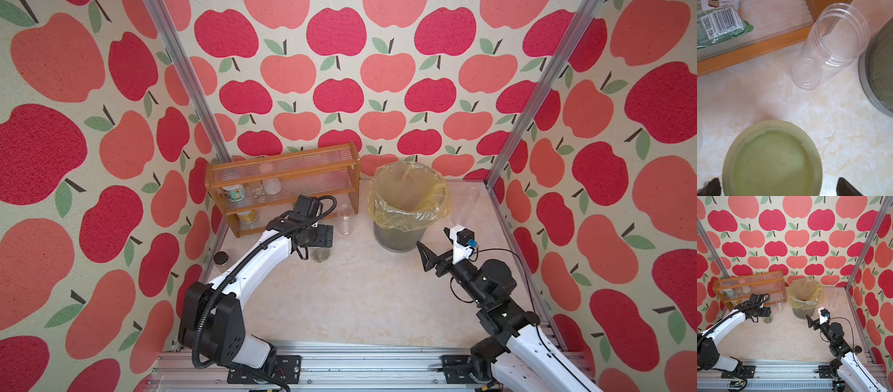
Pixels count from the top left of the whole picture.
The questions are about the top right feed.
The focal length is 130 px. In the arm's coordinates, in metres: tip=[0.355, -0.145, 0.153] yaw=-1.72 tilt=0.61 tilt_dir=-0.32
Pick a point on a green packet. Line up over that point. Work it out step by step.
Green packet: pixel (711, 24)
Spot straight below the gripper: (770, 152)
Gap right in the image ≈ -0.095 m
Gap up in the image ≈ 0.194 m
Image right, in the arm's axes = (cos(yaw), sin(yaw)) = (cos(-1.72), sin(-1.72)) = (-0.149, -0.989)
Image up, in the arm's axes = (-sin(yaw), cos(yaw)) = (0.989, -0.149)
Move = gap right × image right + gap up × image up = -0.095 × (-0.149, -0.989) + 0.194 × (0.989, -0.149) = (0.206, 0.065) m
New position = tip + move = (0.355, -0.145) + (0.206, 0.065) = (0.561, -0.080) m
Distance to move = √(0.206² + 0.065²) = 0.216 m
Lined up already (within 0.02 m)? 0.216 ≥ 0.02, so no
